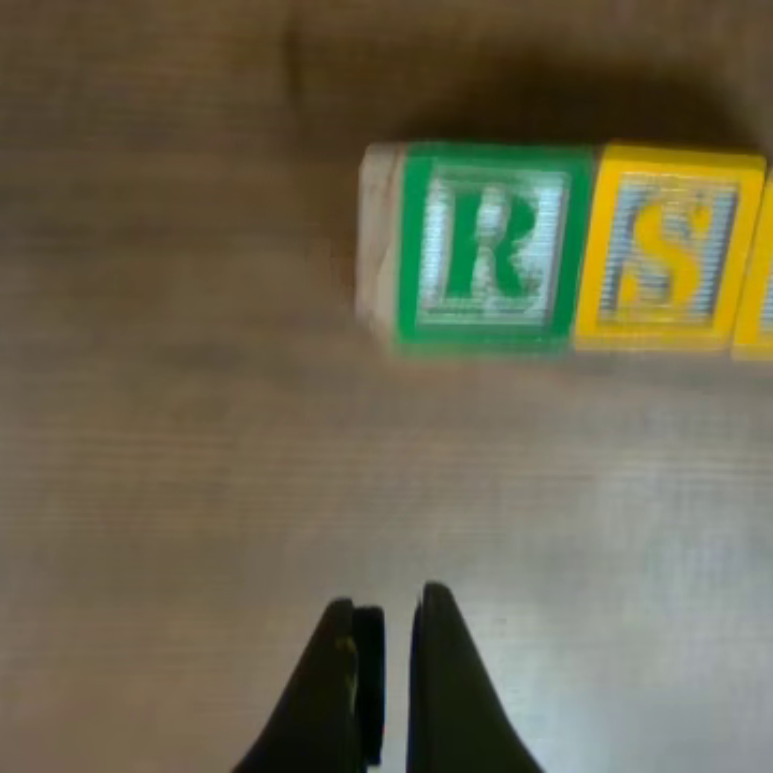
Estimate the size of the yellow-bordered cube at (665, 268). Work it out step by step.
True span ≈ 3.3 cm
Edge pixels: (652, 346), (685, 151)
Span in the image = √((685 − 652)² + (346 − 151)²) = 198 px
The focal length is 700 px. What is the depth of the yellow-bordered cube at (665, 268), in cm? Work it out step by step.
Depth = focal length × true span ÷ span in the image = 700 × 3.3 ÷ 198 = 11.7 cm
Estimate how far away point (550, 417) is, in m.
0.159
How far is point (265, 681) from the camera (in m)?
0.166
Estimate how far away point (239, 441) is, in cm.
14.6
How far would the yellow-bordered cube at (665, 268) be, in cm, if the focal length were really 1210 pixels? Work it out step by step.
Depth = focal length × true span ÷ span in the image = 1210 × 3.3 ÷ 198 = 20.2 cm
